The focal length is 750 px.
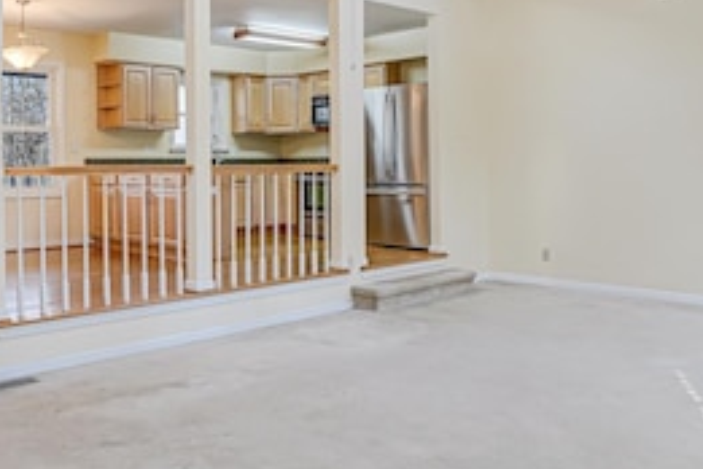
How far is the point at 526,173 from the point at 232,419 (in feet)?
16.7

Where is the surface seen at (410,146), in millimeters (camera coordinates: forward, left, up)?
(8104, -561, 953)

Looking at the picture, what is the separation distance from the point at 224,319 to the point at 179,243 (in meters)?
0.65

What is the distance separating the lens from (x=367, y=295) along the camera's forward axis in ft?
21.2

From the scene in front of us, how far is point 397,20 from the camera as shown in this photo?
25.0 ft

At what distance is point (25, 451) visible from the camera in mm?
3154

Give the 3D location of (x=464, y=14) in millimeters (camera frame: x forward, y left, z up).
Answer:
(7799, -1093, 2266)

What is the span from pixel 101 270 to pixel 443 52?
13.0 feet

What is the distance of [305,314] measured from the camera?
6121 millimetres

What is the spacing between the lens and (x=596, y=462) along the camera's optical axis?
3464mm

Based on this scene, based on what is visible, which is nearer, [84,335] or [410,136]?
[84,335]

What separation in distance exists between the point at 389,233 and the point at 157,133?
119 inches

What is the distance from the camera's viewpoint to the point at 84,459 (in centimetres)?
311

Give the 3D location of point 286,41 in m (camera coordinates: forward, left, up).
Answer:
(9.00, 0.83, 2.38)

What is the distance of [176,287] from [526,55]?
4444mm

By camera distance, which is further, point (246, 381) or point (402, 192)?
point (402, 192)

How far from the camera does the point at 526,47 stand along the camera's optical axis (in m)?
7.83

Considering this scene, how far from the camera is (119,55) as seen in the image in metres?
8.19

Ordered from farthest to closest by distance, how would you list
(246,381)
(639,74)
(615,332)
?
(639,74), (615,332), (246,381)

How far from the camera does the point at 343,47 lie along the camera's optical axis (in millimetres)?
6379

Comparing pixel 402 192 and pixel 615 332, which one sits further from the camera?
pixel 402 192

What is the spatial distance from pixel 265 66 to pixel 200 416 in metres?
7.19

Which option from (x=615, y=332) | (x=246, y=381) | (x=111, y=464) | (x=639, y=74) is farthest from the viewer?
(x=639, y=74)
